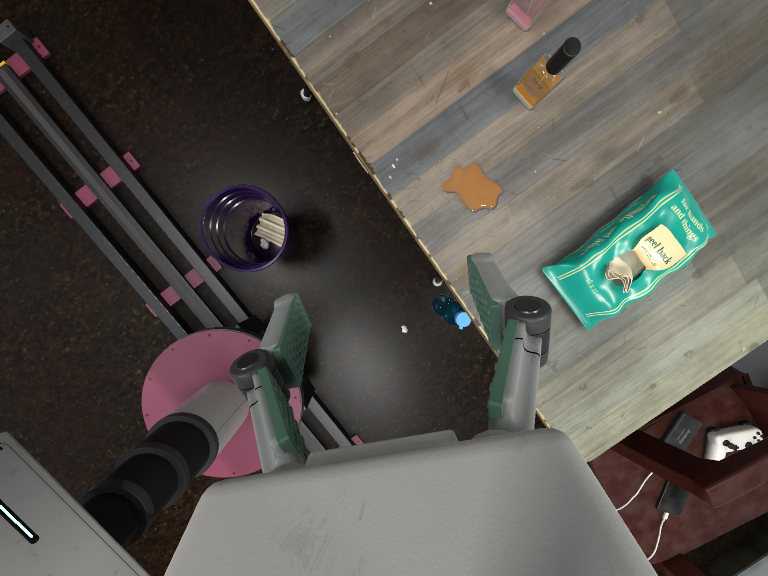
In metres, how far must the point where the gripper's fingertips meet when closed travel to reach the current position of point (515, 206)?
0.291

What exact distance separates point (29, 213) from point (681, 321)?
1821 millimetres

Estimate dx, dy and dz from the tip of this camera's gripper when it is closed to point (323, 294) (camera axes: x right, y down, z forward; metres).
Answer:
(-0.234, 0.019, 0.937)

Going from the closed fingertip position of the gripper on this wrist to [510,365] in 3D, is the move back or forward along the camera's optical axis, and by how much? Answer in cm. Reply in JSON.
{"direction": "back", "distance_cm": 7.2}

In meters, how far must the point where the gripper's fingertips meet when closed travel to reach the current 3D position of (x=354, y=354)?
1.009

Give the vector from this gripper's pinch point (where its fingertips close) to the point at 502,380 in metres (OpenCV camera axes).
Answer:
(0.034, 0.021, -0.076)

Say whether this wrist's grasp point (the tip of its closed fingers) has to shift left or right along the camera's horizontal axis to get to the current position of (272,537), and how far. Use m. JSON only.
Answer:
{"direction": "left", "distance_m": 0.020}

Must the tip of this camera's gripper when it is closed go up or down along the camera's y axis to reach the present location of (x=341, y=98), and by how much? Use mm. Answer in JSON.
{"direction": "up", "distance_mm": 235}

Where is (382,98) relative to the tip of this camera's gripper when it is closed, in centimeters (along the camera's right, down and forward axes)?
(-0.2, -23.6, 18.7)

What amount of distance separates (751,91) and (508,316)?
1.844 ft

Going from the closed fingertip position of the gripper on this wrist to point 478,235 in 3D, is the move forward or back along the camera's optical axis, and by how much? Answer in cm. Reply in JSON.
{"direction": "forward", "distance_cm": 21.1}

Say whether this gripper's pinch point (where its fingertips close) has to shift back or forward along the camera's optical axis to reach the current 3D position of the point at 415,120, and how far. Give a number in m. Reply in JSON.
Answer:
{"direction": "forward", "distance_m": 0.192}

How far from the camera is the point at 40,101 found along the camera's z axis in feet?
3.211

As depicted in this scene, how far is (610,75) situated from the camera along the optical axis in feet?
1.162

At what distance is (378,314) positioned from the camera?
111.3 cm

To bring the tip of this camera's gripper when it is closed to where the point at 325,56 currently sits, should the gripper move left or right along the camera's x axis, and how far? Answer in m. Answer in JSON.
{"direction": "left", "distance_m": 0.070}

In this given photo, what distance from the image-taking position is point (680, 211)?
332 millimetres

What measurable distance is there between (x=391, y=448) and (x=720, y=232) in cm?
56.5

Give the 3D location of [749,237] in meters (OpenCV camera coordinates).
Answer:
(0.496, -0.069, 0.385)

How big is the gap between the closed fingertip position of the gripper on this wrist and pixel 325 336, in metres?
1.000
